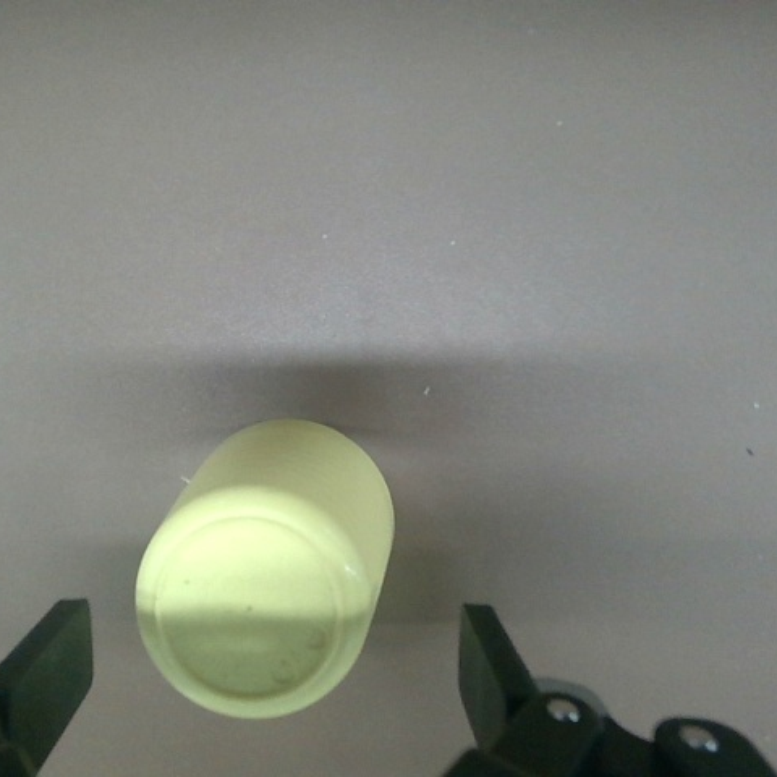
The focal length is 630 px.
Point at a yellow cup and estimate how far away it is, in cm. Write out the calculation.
Location: (263, 567)
Edges: (157, 531), (375, 603)
Size in pixels = √((375 − 157)² + (603 − 531)²) = 230 px
Physical size ≈ 5.4 cm
Depth = focal length × physical size / size in pixels = 630 × 5.4 / 230 = 14.8 cm
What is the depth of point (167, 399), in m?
0.228
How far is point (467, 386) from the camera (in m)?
0.221
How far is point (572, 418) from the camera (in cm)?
22.0
